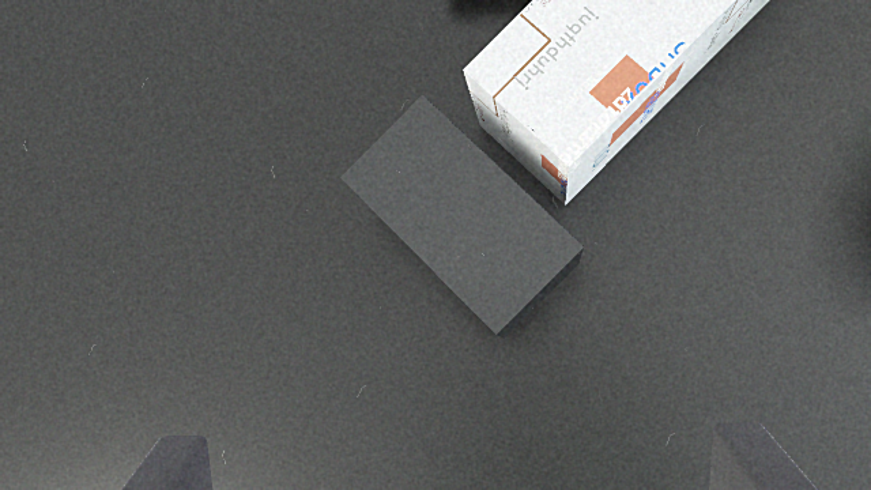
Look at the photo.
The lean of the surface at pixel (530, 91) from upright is 90°.
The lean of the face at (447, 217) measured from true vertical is 90°.
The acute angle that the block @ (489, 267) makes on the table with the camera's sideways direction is 46°.
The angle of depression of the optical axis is 78°.
